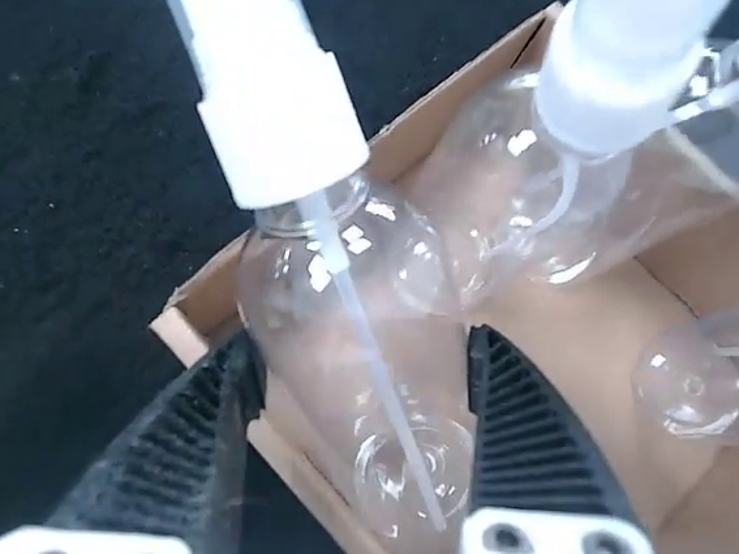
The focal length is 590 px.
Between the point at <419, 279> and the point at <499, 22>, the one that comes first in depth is the point at <419, 279>.
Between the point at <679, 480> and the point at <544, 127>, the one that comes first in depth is the point at <544, 127>.
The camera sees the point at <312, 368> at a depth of 11.0 centimeters.
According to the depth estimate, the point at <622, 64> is 9.5 centimeters from the camera.
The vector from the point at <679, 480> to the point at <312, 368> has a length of 15.1 centimeters.
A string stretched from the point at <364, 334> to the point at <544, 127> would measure 5.6 centimeters.
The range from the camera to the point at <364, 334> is 10.6 centimeters.
